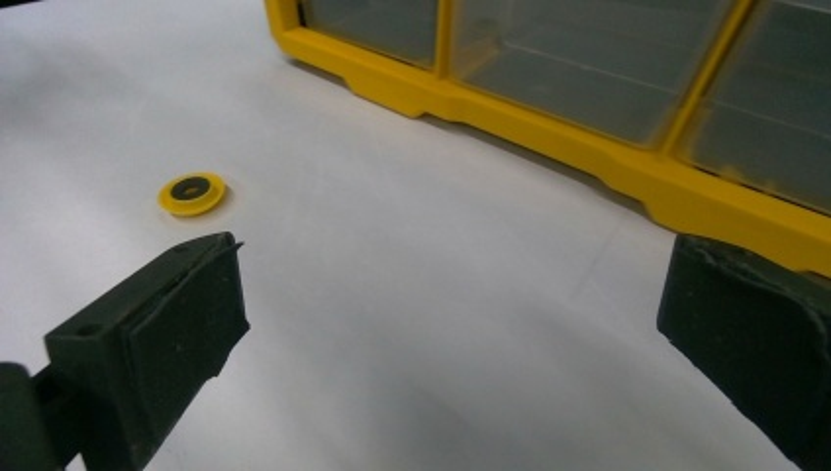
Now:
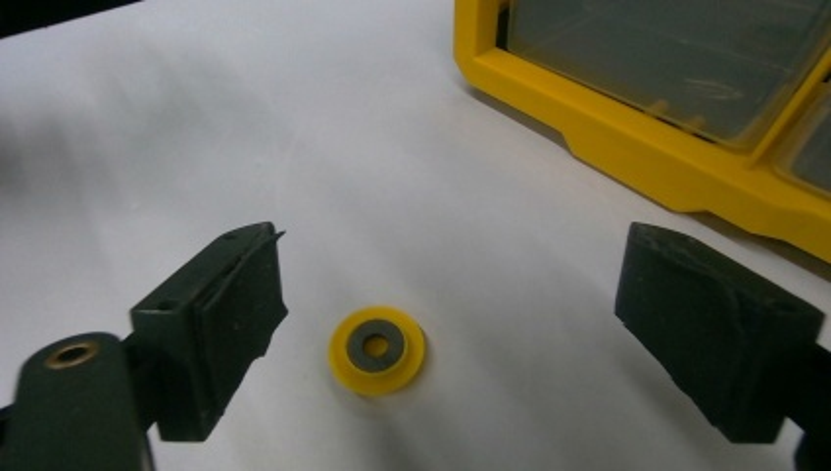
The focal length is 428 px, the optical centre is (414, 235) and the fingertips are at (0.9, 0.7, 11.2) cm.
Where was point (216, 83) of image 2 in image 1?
[83, 61]
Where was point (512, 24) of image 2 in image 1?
[306, 8]
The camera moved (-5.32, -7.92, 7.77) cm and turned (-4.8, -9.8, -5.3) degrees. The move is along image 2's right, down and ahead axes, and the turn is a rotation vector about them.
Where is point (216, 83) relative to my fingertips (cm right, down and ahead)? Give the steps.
In image 1: (83, 61)
Lens distortion: small
Corrected for the turn = (83, 61) rotated by (4.8, 9.8, 5.3) degrees = (194, 14)
Parallax in y = 14 - 83 = -69 px
Pixels from centre = 14 - 235 = -221 px
Depth = (focal length * move down - pixels from centre * move ahead) / parallax = (428 * (-7.92) - (-221) * 7.77) / (-69) = (-3389.76 - (-1717.17)) / (-69) = -1672.59 / (-69) = 24.2 cm
Right of the camera = (x - centre x) * depth / focal length = (216 - 414) * 24.2 / 428 = -11.2 cm
Down from the camera = (y - centre y) * depth / focal length = (83 - 235) * 24.2 / 428 = -8.6 cm
From the fingertips = (right, down, depth) - fingertips = (-11.2, -8.6, 24.2) - (0.9, 0.7, 11.2) = (-12.1, -9.3, 13.0) cm
Between the fingers? no
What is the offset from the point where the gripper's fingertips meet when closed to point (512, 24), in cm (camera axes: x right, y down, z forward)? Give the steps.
In image 1: (306, 8)
Lens distortion: small
Corrected for the turn = (306, 8) rotated by (4.8, 9.8, 5.3) degrees = (401, -40)
Parallax in x = 401 - 512 = -111 px
Pixels from centre = 401 - 414 = -13 px
Depth = (focal length * move right - pixels from centre * move ahead) / parallax = (428 * (-5.32) - (-13) * 7.77) / (-111) = (-2276.96 - (-101.01)) / (-111) = -2175.95 / (-111) = 19.6 cm
Right of the camera = (x - centre x) * depth / focal length = (512 - 414) * 19.6 / 428 = 4.5 cm
Down from the camera = (y - centre y) * depth / focal length = (24 - 235) * 19.6 / 428 = -9.7 cm
From the fingertips = (right, down, depth) - fingertips = (4.5, -9.7, 19.6) - (0.9, 0.7, 11.2) = (3.6, -10.4, 8.4) cm
Between the fingers? no
